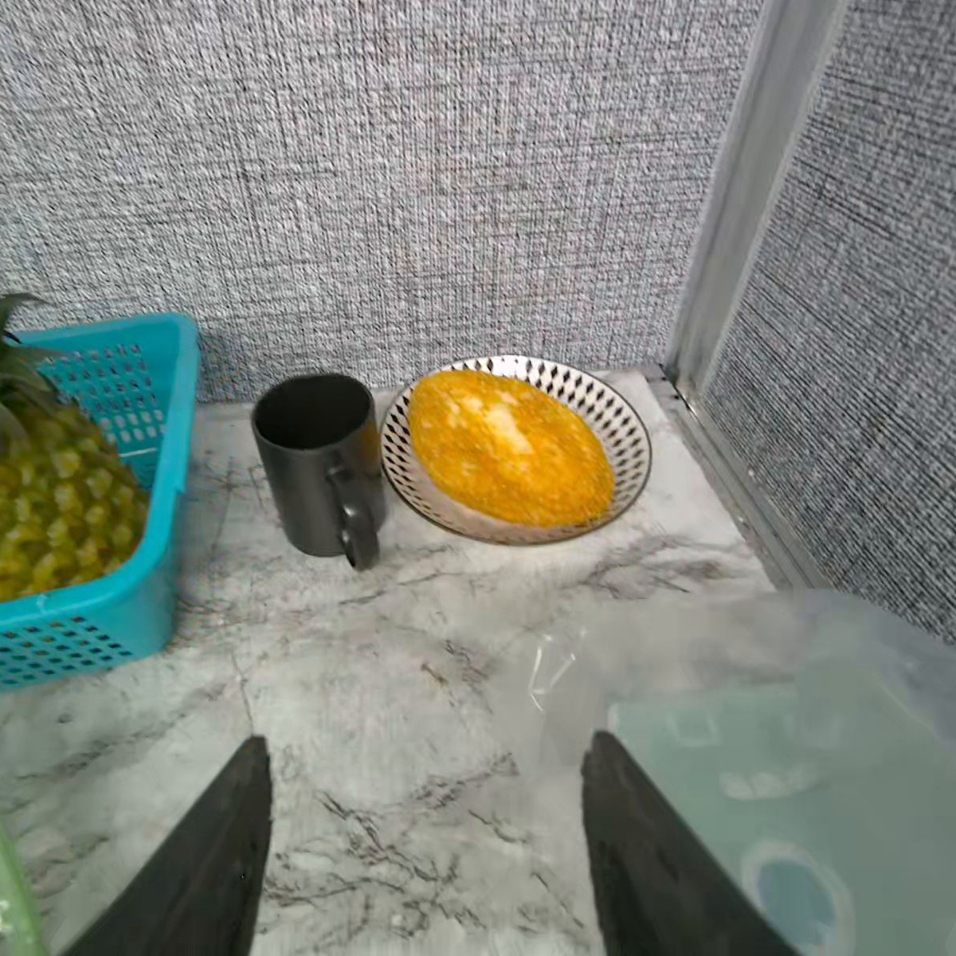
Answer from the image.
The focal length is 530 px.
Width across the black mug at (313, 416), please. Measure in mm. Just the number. 74
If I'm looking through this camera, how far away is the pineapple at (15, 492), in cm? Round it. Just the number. 26
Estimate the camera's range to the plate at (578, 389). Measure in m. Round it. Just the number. 0.48
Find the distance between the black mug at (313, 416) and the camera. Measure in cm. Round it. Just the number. 39
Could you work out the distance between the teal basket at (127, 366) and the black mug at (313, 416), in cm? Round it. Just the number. 17
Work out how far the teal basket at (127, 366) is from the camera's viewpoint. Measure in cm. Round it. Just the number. 44
